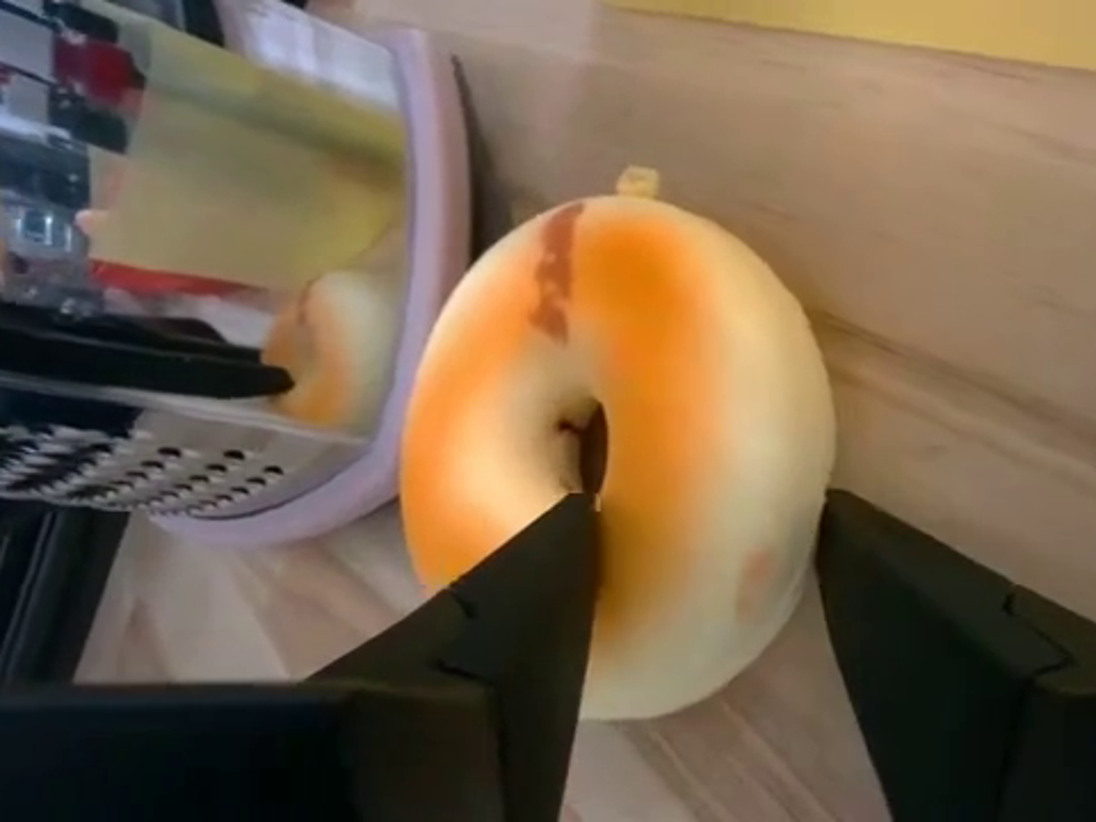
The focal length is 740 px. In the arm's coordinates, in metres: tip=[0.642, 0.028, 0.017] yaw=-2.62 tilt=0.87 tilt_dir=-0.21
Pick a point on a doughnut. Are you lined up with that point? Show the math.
Doughnut: at (622, 446)
Where the gripper would land if lowered vertically: (726, 530)
Offset right in the picture ≈ -0.007 m
Offset up in the picture ≈ 0.011 m
Picture right, in the arm's axes = (cos(yaw), sin(yaw)) = (cos(-2.62), sin(-2.62)) = (-0.867, -0.498)
Picture up, in the arm's axes = (-sin(yaw), cos(yaw)) = (0.498, -0.867)
Move = offset right × picture right + offset up × picture up = -0.007 × (-0.867, -0.498) + 0.011 × (0.498, -0.867) = (0.012, -0.006) m
New position = tip + move = (0.642, 0.028) + (0.012, -0.006) = (0.654, 0.022) m
Distance to move = √(0.012² + (-0.006)²) = 0.013 m
Lined up (within 0.02 m)? 0.013 < 0.02, so yes
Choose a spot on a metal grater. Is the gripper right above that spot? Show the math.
Metal grater: at (176, 277)
Where the gripper would land if lowered vertically: (726, 530)
Offset right in the picture ≈ -0.091 m
Offset up in the picture ≈ 0.046 m
Picture right, in the arm's axes = (cos(yaw), sin(yaw)) = (cos(-2.62), sin(-2.62)) = (-0.867, -0.498)
Picture up, in the arm's axes = (-sin(yaw), cos(yaw)) = (0.498, -0.867)
Move = offset right × picture right + offset up × picture up = -0.091 × (-0.867, -0.498) + 0.046 × (0.498, -0.867) = (0.102, 0.005) m
New position = tip + move = (0.642, 0.028) + (0.102, 0.005) = (0.744, 0.033) m
Distance to move = √(0.102² + 0.005²) = 0.102 m
Lined up (within 0.02 m)? 0.102 ≥ 0.02, so no
